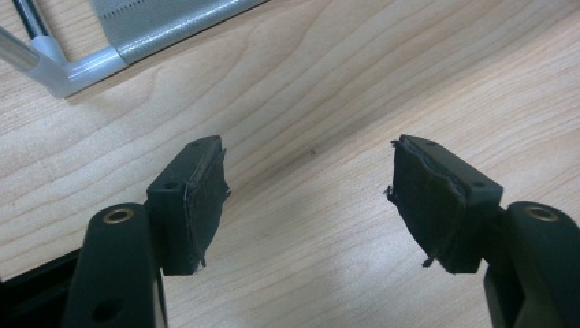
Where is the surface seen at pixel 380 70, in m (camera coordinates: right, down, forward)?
(0.048, -0.050, 0.158)

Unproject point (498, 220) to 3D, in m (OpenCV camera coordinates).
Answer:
(0.052, 0.014, 0.073)

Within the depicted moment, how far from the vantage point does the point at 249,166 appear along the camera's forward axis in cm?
14.5

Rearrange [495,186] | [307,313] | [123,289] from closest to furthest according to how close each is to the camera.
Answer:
[123,289] < [495,186] < [307,313]

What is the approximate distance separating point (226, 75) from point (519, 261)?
0.450 ft

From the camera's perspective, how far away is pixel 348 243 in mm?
143

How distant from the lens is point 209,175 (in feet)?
0.301

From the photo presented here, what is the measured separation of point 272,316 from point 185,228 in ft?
0.272

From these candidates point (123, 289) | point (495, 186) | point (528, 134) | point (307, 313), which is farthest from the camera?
point (528, 134)

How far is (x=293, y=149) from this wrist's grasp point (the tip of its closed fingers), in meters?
0.041

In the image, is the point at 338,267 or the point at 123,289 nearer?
the point at 123,289

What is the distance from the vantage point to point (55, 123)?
14.2cm

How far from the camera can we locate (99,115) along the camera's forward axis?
144 mm

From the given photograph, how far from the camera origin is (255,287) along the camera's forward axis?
0.137m

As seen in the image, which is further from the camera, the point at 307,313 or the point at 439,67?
the point at 439,67

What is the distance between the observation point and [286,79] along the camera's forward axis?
0.153 metres

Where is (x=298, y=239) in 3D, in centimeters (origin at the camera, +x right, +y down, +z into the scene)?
(0.4, 3.6, 14.2)

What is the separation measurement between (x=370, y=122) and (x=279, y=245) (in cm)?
7.7

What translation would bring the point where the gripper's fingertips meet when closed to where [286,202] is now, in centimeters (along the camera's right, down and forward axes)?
(-0.6, 2.3, 3.6)

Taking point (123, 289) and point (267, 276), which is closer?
point (123, 289)

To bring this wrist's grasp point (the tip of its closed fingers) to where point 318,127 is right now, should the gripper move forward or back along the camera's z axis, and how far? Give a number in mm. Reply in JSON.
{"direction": "forward", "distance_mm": 43}

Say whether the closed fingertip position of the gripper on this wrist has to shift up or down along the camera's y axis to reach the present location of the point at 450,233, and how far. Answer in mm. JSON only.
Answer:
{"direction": "down", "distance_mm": 23}

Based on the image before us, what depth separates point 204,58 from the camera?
152mm

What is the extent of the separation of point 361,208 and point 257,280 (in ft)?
0.198

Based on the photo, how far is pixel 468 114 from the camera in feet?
0.516

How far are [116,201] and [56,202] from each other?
0.090 ft

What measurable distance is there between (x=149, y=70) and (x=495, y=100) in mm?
183
